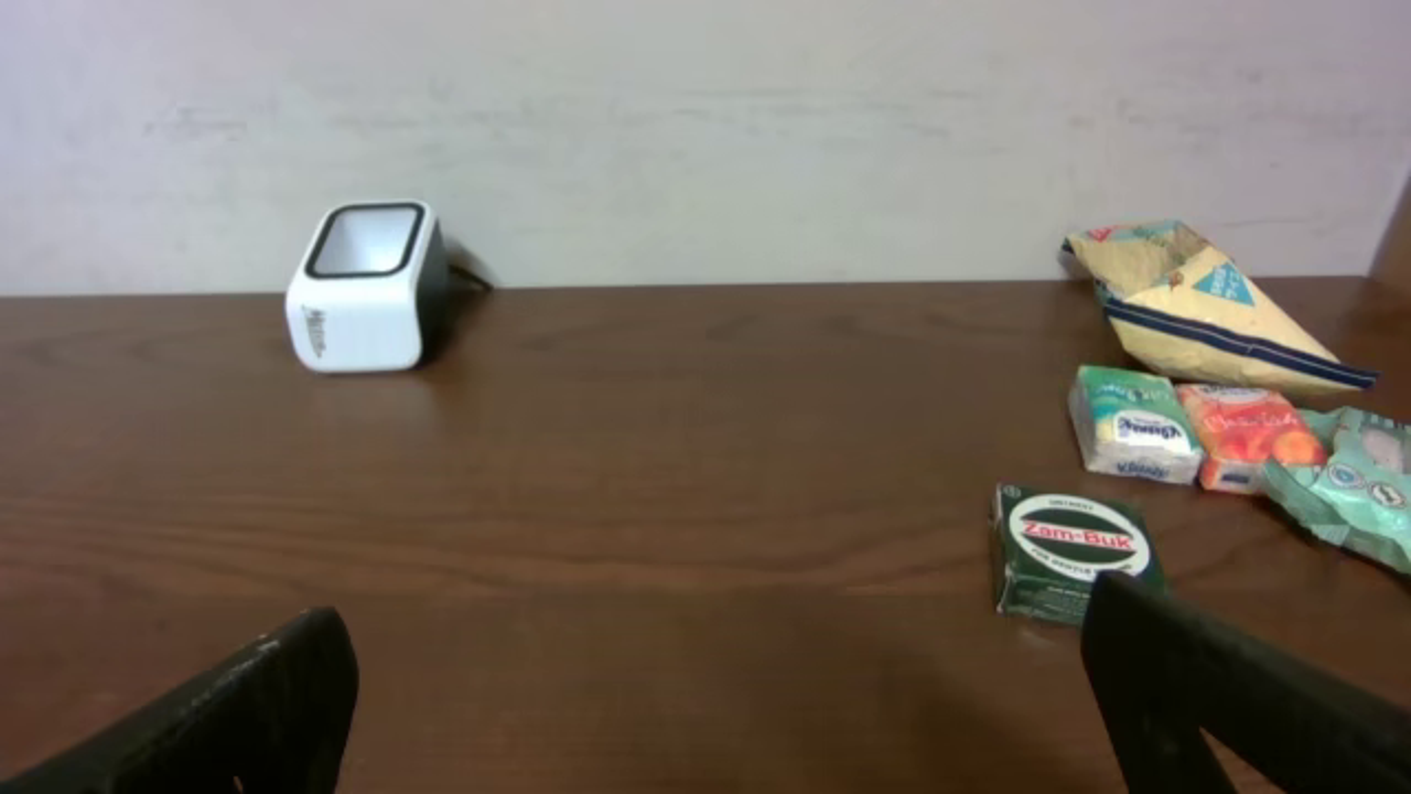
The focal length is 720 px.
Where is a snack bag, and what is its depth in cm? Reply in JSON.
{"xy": [1202, 327], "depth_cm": 40.4}
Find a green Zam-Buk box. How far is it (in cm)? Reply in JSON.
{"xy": [1065, 539], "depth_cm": 30.8}
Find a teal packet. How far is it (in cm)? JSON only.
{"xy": [1345, 497], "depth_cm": 32.9}
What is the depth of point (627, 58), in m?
0.533
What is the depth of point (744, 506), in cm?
37.4
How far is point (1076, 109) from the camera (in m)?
0.545
